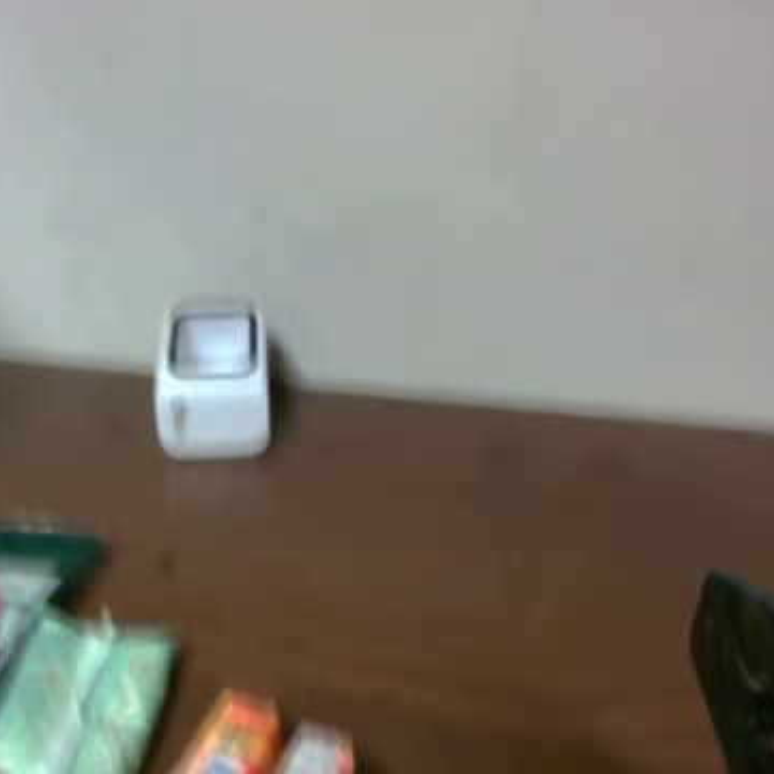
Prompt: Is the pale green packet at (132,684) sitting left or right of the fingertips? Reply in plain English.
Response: Left.

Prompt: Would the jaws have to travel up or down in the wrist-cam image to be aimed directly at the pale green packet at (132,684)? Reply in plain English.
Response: Direction: down.

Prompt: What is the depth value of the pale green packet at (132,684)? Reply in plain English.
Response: Maybe 13.3 inches.

